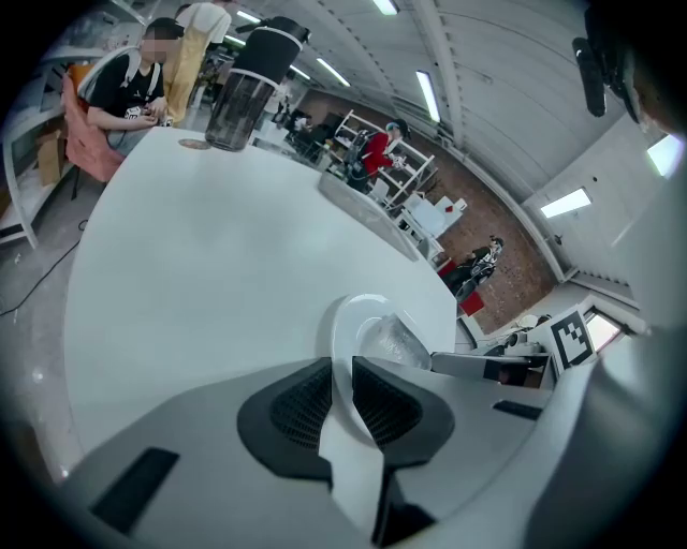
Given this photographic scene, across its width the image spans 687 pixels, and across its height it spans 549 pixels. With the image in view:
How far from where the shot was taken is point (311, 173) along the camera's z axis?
1.350 feet

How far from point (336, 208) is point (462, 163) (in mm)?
4418

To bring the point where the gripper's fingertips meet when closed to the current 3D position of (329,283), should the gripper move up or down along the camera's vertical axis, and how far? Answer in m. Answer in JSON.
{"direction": "up", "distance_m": 0.046}

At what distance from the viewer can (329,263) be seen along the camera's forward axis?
0.638 feet

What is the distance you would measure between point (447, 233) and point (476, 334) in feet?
8.018

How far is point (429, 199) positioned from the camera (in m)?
3.329

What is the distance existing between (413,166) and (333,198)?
4071mm

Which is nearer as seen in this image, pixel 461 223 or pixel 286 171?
pixel 286 171

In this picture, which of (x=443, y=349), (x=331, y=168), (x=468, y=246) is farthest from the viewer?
(x=331, y=168)

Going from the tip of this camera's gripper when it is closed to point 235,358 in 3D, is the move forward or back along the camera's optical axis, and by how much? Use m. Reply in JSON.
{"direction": "back", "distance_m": 0.031}

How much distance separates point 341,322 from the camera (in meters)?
0.145

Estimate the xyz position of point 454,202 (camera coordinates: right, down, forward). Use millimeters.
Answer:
(2565, -1687, 3067)

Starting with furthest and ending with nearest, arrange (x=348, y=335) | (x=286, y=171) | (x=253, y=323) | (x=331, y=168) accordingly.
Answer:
(x=331, y=168)
(x=286, y=171)
(x=348, y=335)
(x=253, y=323)

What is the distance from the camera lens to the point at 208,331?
77 millimetres

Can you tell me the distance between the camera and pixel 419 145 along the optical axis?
314.8 centimetres

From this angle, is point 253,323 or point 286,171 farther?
point 286,171

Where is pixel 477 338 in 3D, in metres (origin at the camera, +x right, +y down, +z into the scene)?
(3.157, 1.448, 3.005)

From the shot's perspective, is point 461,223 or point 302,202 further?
point 461,223

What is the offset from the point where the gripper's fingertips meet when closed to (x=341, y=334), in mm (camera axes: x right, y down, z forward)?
(-8, -2, 30)

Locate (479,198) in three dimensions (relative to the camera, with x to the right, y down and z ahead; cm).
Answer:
(305.2, -172.0, 276.3)

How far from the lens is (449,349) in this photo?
0.867 feet

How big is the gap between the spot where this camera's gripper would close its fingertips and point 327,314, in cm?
4.4

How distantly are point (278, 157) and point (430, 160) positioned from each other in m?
3.847

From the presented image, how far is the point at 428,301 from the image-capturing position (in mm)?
339

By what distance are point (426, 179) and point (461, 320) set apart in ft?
11.037

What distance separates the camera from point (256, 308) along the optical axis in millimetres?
106

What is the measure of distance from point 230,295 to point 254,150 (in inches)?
14.43
